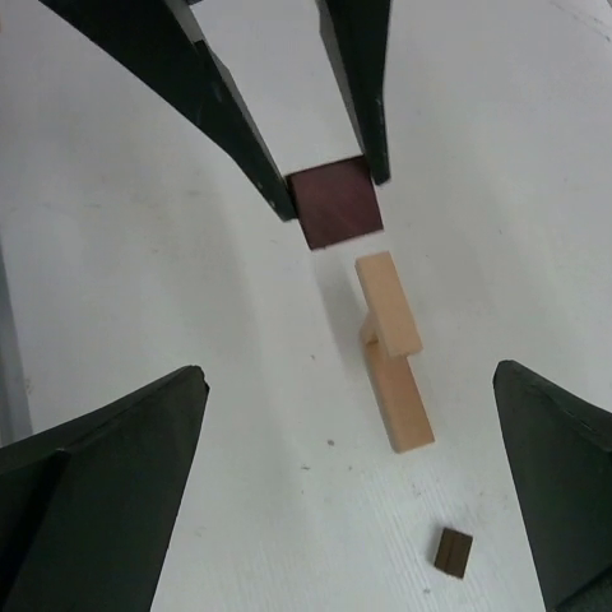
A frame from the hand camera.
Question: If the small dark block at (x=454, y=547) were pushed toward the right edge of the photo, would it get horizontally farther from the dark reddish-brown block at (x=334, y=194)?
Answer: yes

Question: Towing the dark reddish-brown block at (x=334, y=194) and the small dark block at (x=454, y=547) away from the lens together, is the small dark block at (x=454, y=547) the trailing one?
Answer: no

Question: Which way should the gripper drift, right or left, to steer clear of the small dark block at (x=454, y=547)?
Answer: left

